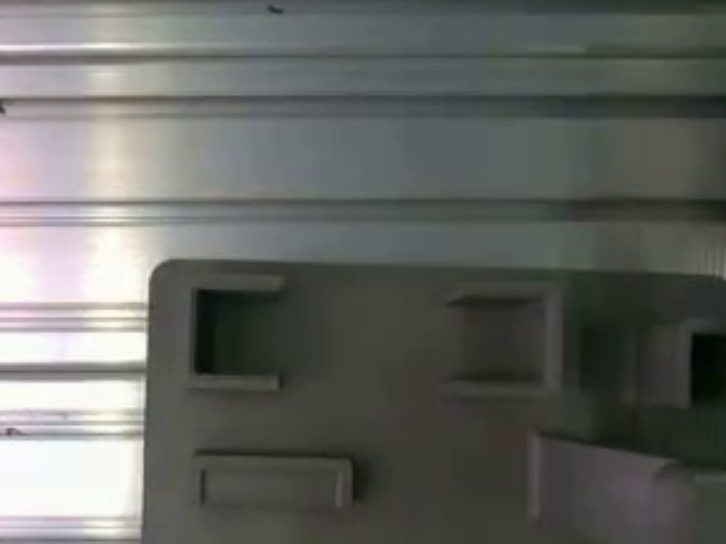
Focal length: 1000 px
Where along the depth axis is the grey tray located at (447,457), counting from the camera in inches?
14.5 inches
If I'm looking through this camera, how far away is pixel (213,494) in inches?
13.6 inches
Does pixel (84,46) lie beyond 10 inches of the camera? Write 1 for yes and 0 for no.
1
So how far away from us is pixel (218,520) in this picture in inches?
13.9 inches
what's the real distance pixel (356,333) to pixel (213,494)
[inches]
3.1 inches
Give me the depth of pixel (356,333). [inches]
14.5 inches
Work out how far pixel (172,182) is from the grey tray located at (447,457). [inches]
5.7 inches
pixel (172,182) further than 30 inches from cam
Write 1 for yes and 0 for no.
0
